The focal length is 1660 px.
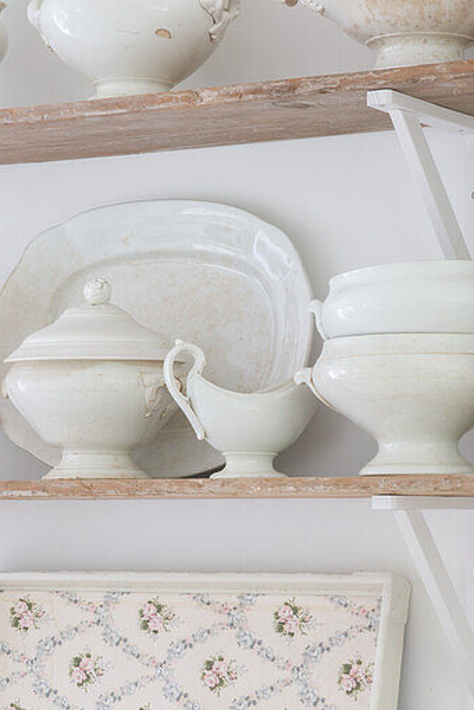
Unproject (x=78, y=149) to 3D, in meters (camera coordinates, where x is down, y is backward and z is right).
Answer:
(-0.23, -1.92, -0.18)

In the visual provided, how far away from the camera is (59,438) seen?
5.75ft

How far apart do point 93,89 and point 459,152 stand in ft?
1.44

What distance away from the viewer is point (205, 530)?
1.88 m

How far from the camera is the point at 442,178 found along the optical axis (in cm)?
178

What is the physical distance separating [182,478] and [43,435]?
0.16 m

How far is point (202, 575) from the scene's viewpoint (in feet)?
5.98

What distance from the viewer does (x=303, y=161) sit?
6.09 feet

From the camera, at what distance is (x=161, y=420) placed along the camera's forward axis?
1.77 meters

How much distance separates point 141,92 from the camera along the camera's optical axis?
5.88 ft

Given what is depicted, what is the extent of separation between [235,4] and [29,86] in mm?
347

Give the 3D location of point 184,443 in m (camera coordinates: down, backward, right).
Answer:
(0.10, -1.84, -0.06)

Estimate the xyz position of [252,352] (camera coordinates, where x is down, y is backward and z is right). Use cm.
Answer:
(0, -183, 2)

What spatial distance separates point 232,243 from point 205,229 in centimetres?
4

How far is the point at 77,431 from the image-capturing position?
173cm

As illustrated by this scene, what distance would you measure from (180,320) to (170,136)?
20cm

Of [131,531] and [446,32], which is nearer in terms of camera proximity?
[446,32]

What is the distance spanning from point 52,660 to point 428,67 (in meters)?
0.81

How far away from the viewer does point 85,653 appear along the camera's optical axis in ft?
6.15
